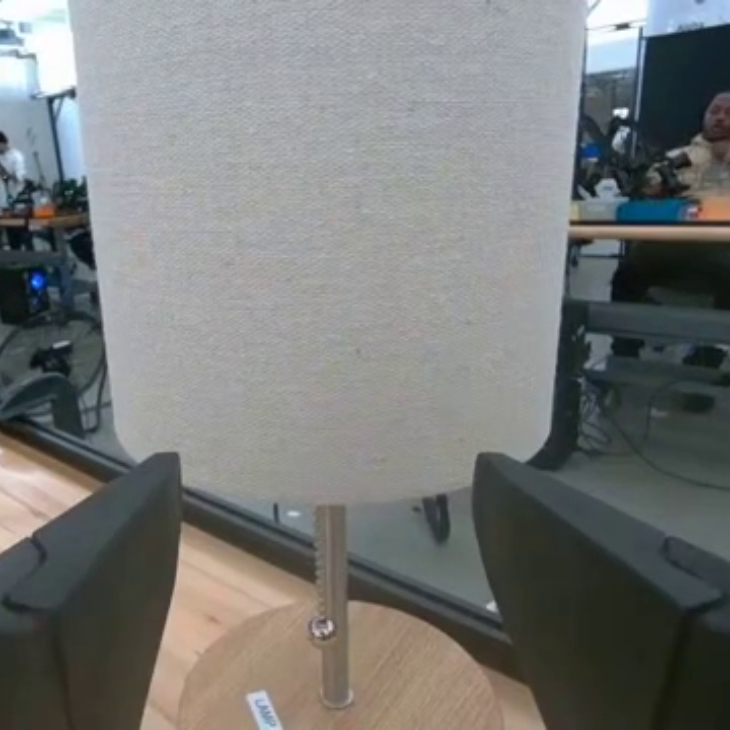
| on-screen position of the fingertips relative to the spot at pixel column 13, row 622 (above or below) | Above. |
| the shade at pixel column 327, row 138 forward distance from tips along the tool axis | 9cm. |
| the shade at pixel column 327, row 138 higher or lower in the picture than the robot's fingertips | Higher. |
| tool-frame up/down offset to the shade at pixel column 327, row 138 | Up: 5cm. |
